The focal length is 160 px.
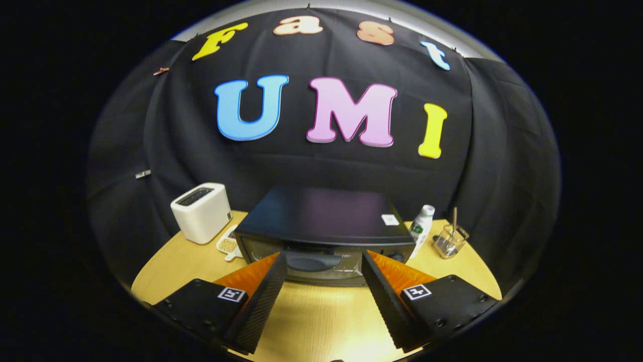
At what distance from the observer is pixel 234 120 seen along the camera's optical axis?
575mm

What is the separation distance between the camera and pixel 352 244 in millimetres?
254

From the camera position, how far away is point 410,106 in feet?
2.031

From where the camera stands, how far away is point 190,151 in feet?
1.932

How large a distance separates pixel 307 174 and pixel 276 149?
0.183 meters

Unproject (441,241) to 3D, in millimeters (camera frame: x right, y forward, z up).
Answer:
(397, 430, -211)

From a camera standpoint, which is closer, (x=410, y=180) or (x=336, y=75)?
(x=336, y=75)

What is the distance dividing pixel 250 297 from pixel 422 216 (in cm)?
48.0

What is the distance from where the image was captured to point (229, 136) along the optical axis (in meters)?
0.599

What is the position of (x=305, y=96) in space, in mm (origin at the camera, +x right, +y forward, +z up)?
(-81, 575, 426)

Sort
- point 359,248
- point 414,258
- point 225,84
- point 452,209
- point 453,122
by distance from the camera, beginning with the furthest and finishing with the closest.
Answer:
point 452,209 > point 453,122 > point 225,84 > point 414,258 > point 359,248

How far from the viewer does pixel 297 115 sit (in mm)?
605

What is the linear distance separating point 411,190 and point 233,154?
35.30 inches

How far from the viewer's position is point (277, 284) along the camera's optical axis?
0.354 feet

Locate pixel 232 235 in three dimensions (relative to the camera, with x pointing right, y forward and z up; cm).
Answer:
(-28.3, 42.8, -16.8)

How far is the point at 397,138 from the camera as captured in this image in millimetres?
678

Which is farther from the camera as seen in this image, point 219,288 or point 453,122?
point 453,122

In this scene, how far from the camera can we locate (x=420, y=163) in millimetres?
736

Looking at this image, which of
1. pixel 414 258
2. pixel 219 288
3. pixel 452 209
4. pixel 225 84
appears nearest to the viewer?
pixel 219 288

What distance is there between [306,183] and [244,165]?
0.294m

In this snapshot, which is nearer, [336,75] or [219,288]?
[219,288]

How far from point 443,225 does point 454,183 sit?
0.465 metres

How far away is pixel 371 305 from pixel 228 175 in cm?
77.4
